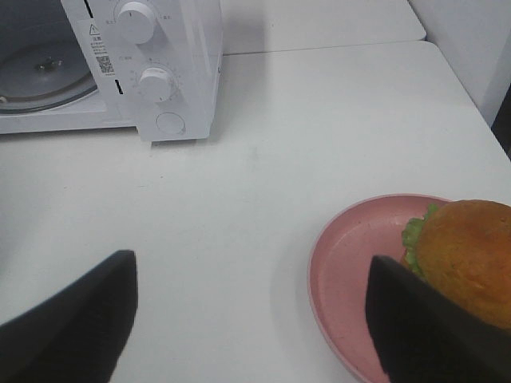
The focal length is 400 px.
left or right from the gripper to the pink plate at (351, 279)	right
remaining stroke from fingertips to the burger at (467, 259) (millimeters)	142
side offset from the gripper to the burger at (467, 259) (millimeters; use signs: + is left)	-152
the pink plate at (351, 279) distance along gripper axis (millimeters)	215
